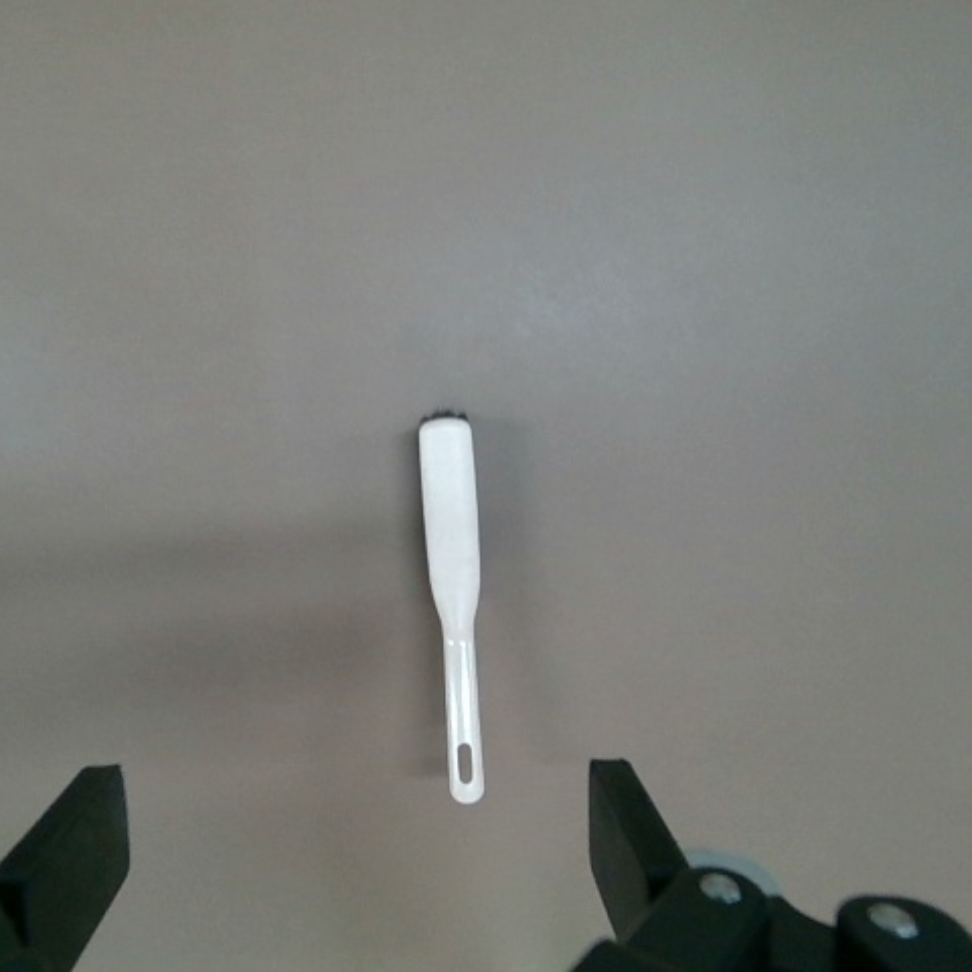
The left-right offset of the brush handle at (460, 657) with respect to the end effector is 5 cm right.
The remaining forward travel before the fingers are even with the brush handle at (460, 657) is 41 cm.
